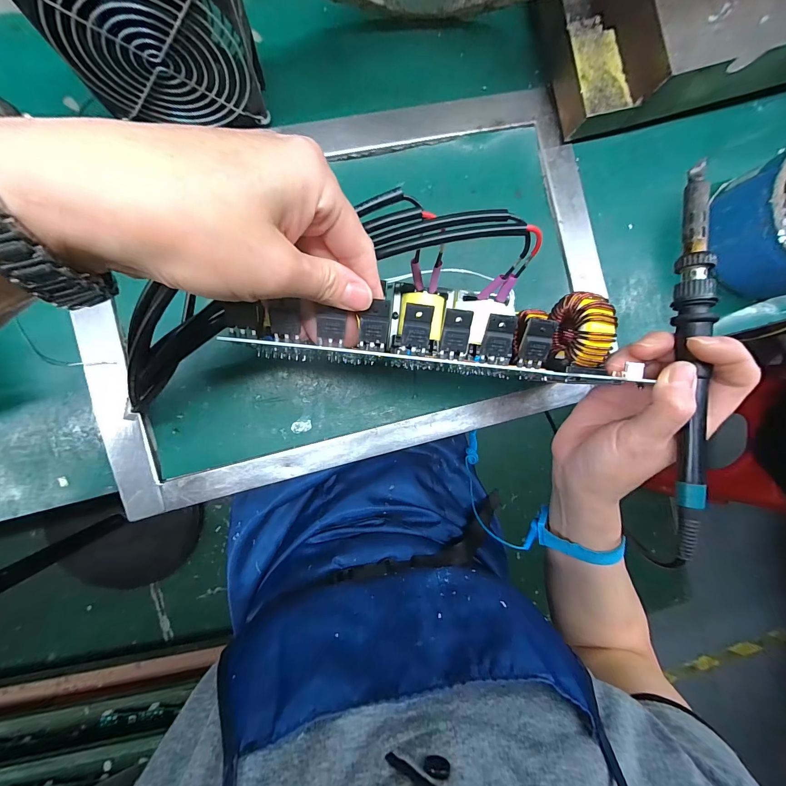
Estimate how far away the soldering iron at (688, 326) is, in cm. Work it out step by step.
Edges: (696, 166), (693, 551)
Actual size across the line of sight ≈ 22.8 cm
Size in the image = √((696 − 693)² + (551 − 166)²) = 385 px
Focal length ≈ 340 px
Distance = focal length × actual size ÷ size in the image = 340 × 22.8 ÷ 385 = 20.1 cm
